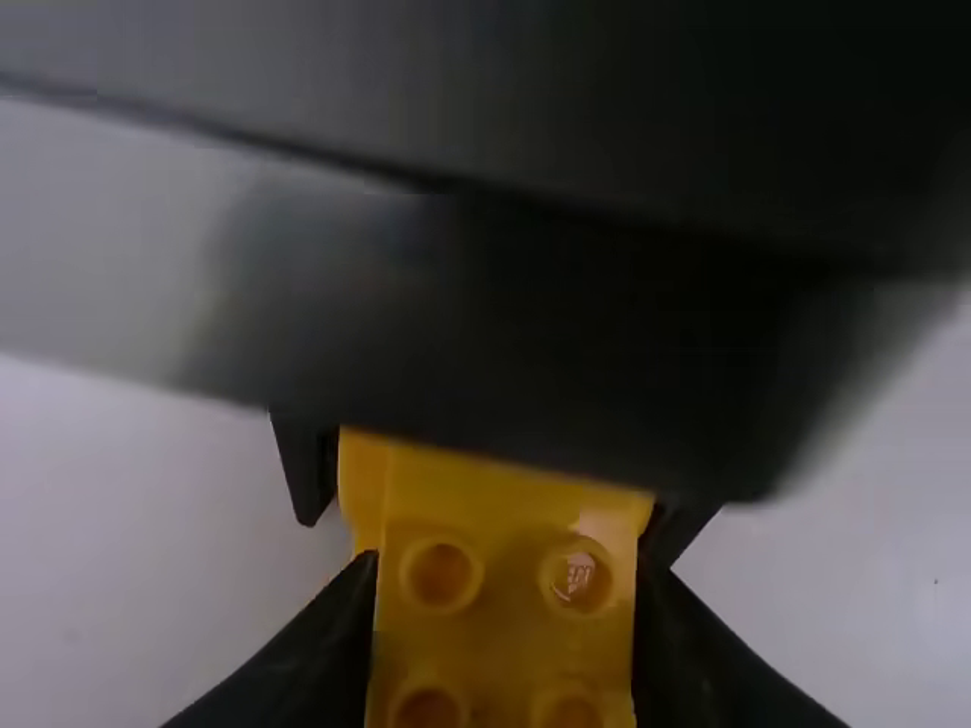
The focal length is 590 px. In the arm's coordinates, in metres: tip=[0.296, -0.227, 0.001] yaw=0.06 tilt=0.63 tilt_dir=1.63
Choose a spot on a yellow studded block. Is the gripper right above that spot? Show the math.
Yellow studded block: pixel (509, 531)
Spot straight below the gripper: (501, 584)
Offset right in the picture: about 0.001 m
Offset up in the picture: about 0.010 m
Picture right, in the arm's axes = (cos(yaw), sin(yaw)) = (cos(0.06), sin(0.06)) = (0.998, 0.060)
Picture up, in the arm's axes = (-sin(yaw), cos(yaw)) = (-0.060, 0.998)
Move = offset right * picture right + offset up * picture up = 0.001 * (0.998, 0.060) + 0.010 * (-0.060, 0.998) = (0.000, 0.010) m
Goal = tip + move = (0.296, -0.227) + (0.000, 0.010) = (0.296, -0.217) m
Length of the move = sqrt(0.000^2 + 0.010^2) = 0.010 m
Lined up (within 0.02 m)? 0.010 < 0.02, so yes
